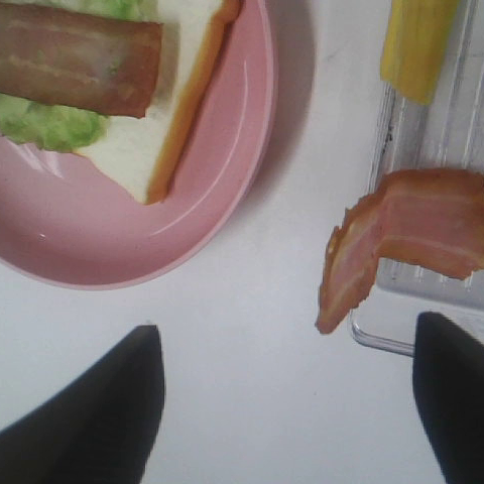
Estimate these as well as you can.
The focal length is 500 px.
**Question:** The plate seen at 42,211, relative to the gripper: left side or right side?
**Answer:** From what I can see, left.

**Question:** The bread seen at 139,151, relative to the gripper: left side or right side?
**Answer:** From what I can see, left.

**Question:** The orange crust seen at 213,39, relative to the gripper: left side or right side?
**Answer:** From what I can see, left.

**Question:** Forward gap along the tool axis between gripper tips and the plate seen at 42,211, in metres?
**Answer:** About 0.164 metres.

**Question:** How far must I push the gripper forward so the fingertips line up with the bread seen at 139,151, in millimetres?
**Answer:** 134 millimetres ahead.

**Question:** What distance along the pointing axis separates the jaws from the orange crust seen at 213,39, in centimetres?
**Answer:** Something like 14.0 centimetres.

